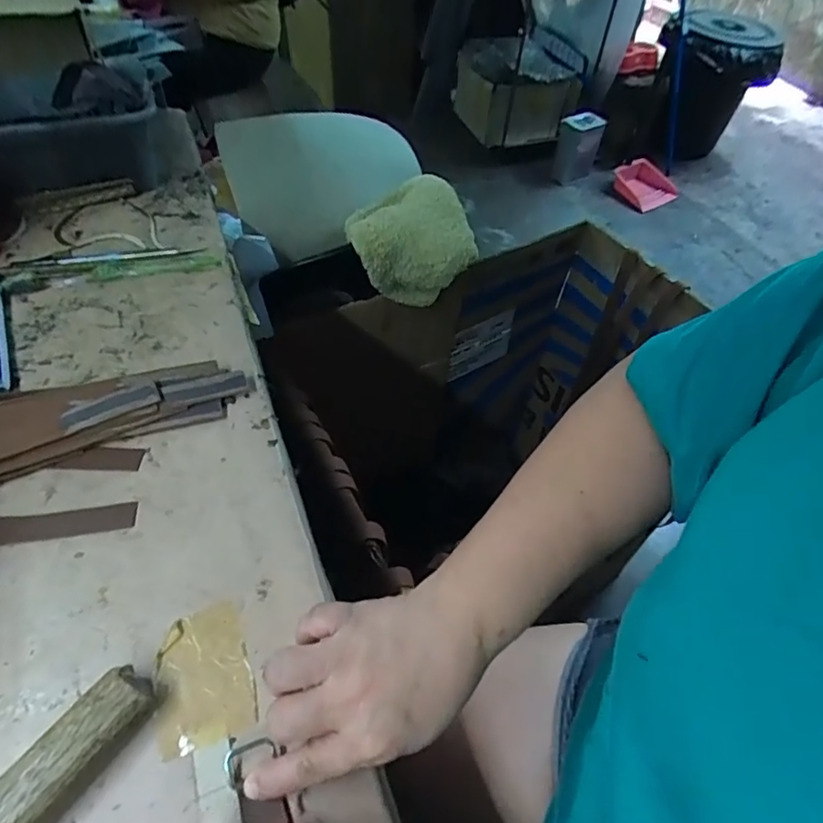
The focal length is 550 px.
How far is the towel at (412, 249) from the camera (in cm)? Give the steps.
Endpoints: (367, 274), (466, 214)
True size ≈ 15.8 cm
Size in the image = √((466 − 367)² + (274 − 214)²) = 116 px
Distance from the camera = focal length × true size ÷ size in the image = 550 × 15.8 ÷ 116 = 74.9 cm
